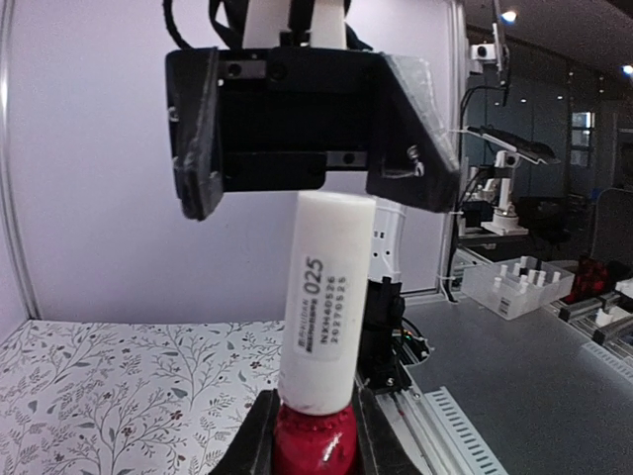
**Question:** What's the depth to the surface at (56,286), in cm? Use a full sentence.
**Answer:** Measured from the camera, the surface at (56,286) is 63.4 centimetres away.

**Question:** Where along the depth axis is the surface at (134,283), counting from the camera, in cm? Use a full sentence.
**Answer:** From the viewpoint of this photo, the surface at (134,283) is 66.4 centimetres away.

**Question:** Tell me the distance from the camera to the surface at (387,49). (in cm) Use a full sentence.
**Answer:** Relative to the camera, the surface at (387,49) sits at a depth of 61.9 centimetres.

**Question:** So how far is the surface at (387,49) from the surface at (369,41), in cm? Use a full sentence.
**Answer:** Between the surface at (387,49) and the surface at (369,41), the distance is 4.2 centimetres.

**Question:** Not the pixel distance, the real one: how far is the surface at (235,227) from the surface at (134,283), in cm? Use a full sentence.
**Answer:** The distance from the surface at (235,227) to the surface at (134,283) is 26.7 centimetres.

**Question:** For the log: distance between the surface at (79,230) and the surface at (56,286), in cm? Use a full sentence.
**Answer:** The surface at (79,230) and the surface at (56,286) sit about 16.7 centimetres from each other.

